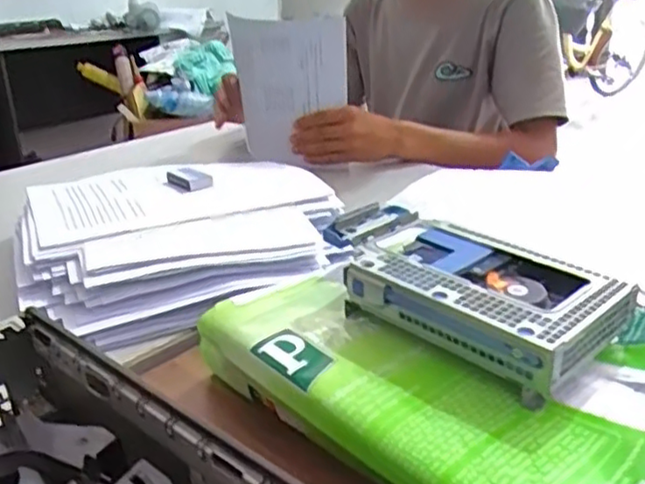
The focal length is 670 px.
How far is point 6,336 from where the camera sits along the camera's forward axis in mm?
413

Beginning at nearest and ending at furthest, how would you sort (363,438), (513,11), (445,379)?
(363,438)
(445,379)
(513,11)

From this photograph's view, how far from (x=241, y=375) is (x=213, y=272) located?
6.43 inches

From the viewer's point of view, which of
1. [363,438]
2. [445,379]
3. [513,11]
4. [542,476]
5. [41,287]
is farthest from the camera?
[513,11]

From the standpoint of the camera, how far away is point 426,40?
1.246m

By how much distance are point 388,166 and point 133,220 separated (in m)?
0.479

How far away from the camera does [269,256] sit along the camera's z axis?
0.629m

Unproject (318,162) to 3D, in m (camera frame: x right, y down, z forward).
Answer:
(-0.005, -0.125, 1.045)

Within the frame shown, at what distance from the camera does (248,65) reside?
1150 mm

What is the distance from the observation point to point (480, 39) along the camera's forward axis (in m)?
1.177

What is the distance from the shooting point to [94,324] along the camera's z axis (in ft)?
1.885

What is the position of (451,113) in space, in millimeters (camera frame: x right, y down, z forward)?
(237, -237, 1229)

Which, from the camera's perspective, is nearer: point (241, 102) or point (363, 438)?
point (363, 438)

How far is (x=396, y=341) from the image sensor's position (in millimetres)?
458

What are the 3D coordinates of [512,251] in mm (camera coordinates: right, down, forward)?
(139, 7, 490)

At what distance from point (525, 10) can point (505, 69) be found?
0.334 feet

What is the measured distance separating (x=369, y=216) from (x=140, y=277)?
0.716ft

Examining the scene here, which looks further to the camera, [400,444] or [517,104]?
[517,104]

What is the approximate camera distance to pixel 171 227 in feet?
2.178

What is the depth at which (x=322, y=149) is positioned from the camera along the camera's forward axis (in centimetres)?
103.0

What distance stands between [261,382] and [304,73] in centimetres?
63.7

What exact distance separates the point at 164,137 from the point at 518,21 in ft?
2.173

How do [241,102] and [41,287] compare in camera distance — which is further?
[241,102]
